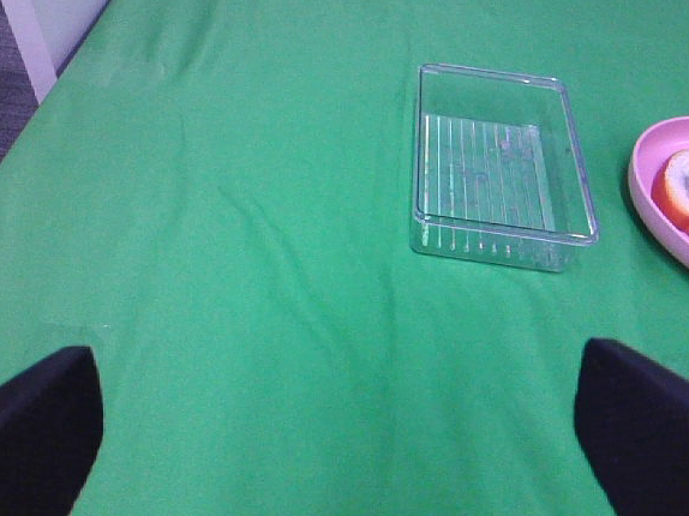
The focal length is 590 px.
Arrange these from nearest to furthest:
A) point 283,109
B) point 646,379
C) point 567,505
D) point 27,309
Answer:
point 646,379, point 567,505, point 27,309, point 283,109

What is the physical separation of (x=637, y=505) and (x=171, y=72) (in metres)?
0.546

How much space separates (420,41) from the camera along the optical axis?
0.633 metres

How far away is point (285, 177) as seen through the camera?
493 mm

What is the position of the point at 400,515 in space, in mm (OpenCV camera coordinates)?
(32, 146, 348)

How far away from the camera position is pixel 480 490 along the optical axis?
14.22 inches

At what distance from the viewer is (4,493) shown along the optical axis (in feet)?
0.292

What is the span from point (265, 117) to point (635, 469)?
0.477m

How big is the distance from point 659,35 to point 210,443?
67.1cm

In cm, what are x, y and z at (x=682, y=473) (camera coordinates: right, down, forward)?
(5.1, 3.2, 9.2)

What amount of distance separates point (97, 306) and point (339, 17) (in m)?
0.417

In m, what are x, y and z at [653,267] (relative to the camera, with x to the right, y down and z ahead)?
(0.246, 0.007, 0.478)

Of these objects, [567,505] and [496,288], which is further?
[496,288]

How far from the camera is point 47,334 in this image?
387mm

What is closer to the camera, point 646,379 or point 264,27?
point 646,379

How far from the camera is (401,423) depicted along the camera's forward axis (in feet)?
1.244

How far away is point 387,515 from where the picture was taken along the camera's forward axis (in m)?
0.347

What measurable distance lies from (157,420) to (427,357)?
0.178 meters

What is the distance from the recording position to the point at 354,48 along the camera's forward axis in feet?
2.010

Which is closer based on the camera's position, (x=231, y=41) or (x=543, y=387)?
(x=543, y=387)

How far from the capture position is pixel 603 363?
11.2 cm

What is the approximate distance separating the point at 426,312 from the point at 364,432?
3.96 inches

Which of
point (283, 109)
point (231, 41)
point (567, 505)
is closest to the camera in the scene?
point (567, 505)
